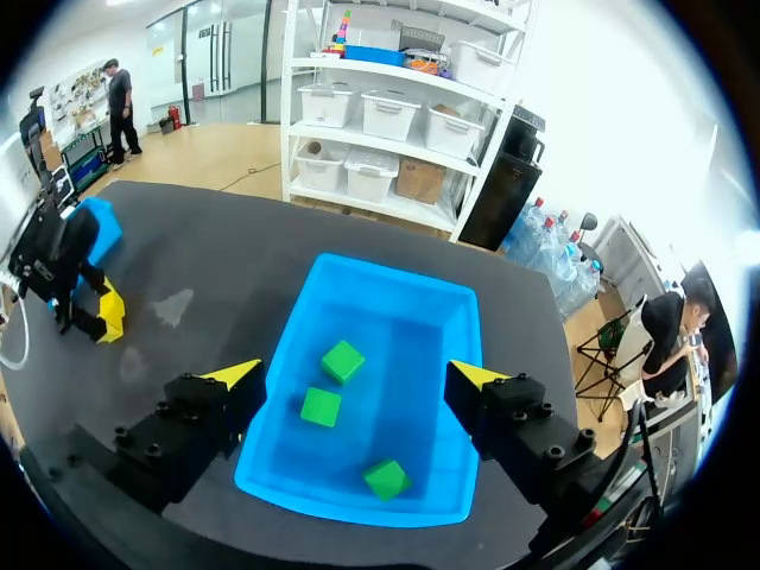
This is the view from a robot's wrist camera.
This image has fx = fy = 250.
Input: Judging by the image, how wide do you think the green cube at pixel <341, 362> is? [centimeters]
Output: 3.2cm
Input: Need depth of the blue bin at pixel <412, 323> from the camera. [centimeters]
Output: 29.0cm
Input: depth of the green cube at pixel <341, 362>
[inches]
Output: 9.0in
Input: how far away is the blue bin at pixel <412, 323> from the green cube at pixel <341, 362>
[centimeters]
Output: 10.3cm
